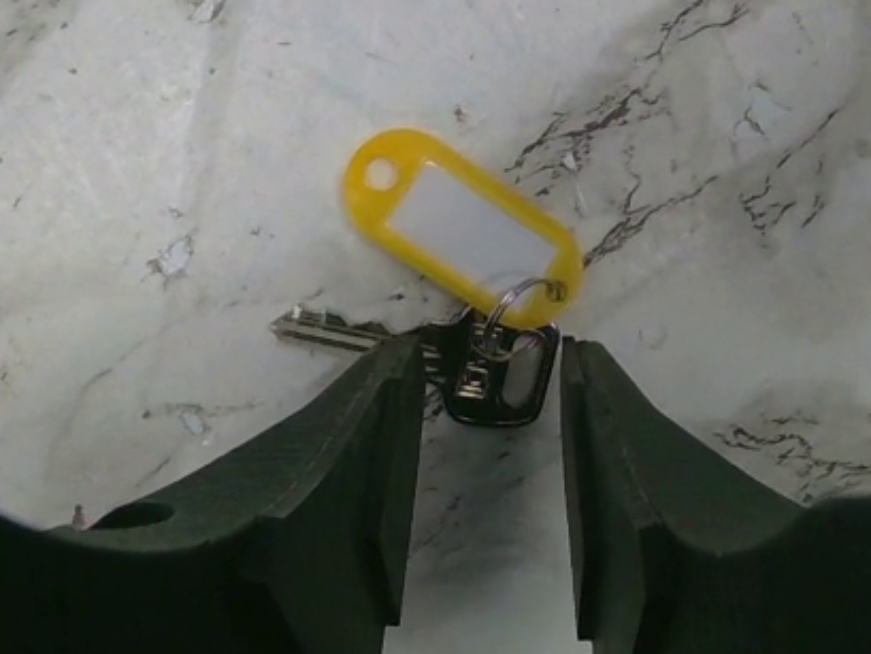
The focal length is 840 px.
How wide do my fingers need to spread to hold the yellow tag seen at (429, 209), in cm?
2.2 centimeters
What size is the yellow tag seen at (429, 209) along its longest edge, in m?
0.049 meters
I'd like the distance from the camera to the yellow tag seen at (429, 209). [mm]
154 millimeters
